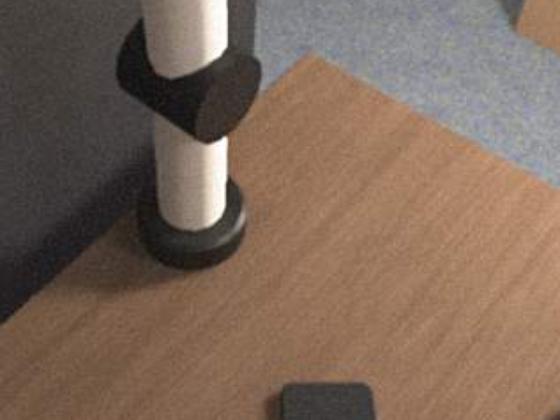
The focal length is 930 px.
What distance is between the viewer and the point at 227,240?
76.8cm

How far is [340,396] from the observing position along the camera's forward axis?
0.71 meters

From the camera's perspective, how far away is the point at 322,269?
0.80m

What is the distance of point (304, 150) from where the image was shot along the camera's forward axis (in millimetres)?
875

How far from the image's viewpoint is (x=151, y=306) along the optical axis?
0.76 meters

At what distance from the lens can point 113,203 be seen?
0.95m
